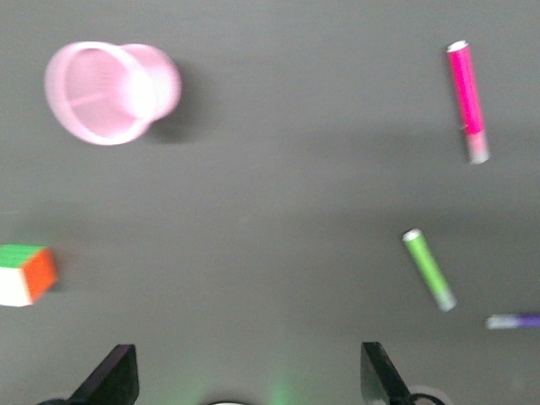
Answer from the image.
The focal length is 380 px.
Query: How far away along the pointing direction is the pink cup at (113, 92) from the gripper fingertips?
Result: 273 millimeters
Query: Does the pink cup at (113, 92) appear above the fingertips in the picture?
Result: yes
